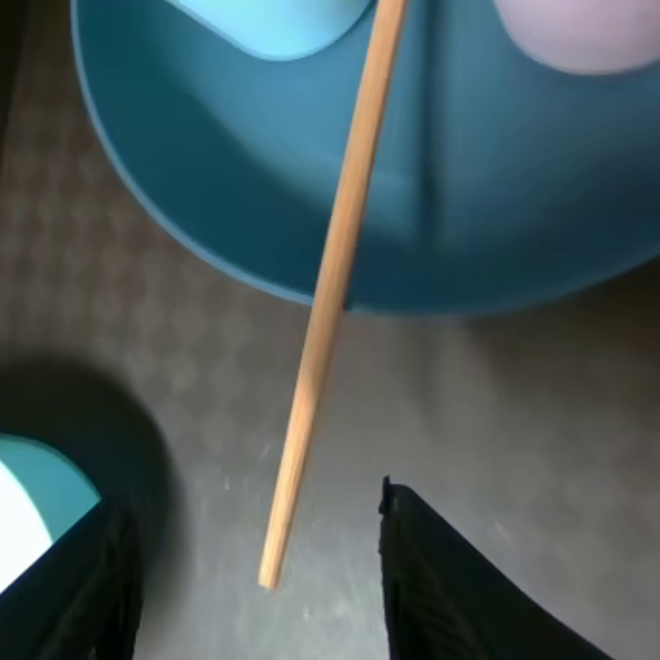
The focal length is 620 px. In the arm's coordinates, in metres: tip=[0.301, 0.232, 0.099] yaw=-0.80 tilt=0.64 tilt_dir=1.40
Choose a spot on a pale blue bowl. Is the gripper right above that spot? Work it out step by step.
Pale blue bowl: pixel (555, 173)
Where the gripper would land: (385, 452)
Error right in the image ~ 0.050 m
Error up in the image ~ 0.080 m
Image right, in the arm's axes = (cos(yaw), sin(yaw)) = (cos(-0.80), sin(-0.80)) = (0.697, -0.717)
Image up, in the arm's axes = (-sin(yaw), cos(yaw)) = (0.717, 0.697)
Move = error right * image right + error up * image up = 0.050 * (0.697, -0.717) + 0.080 * (0.717, 0.697) = (0.092, 0.020) m
New position = tip + move = (0.301, 0.232) + (0.092, 0.020) = (0.393, 0.252) m
Distance to move = sqrt(0.092**2 + 0.020**2) = 0.094 m
Lined up (within 0.02 m)? 0.094 >= 0.02, so no
